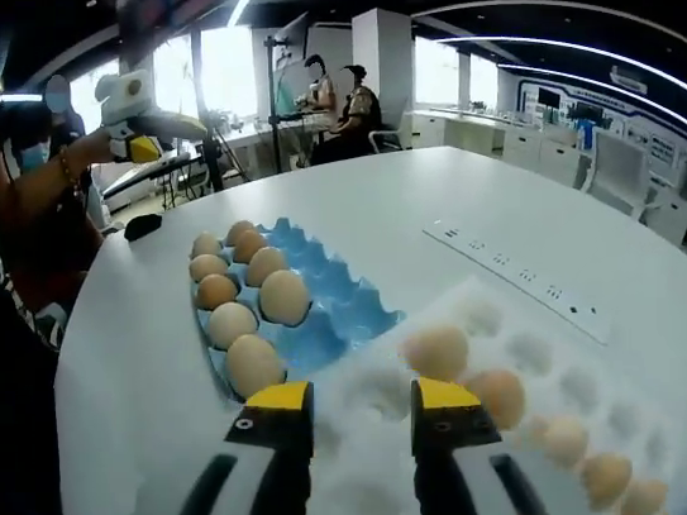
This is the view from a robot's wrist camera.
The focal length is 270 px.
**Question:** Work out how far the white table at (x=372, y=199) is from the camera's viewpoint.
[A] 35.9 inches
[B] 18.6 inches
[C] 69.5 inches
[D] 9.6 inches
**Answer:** [B] 18.6 inches

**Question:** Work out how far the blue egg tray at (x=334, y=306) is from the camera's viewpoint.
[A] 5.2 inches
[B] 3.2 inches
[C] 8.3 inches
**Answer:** [C] 8.3 inches

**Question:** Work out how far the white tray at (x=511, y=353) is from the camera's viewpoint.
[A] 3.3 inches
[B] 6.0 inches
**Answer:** [B] 6.0 inches

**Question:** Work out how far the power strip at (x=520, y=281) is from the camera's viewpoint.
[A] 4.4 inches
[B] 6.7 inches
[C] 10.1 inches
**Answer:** [C] 10.1 inches

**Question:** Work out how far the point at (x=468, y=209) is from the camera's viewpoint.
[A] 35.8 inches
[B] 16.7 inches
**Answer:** [B] 16.7 inches

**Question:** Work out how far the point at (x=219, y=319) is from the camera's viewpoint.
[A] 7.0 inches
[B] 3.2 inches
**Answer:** [A] 7.0 inches

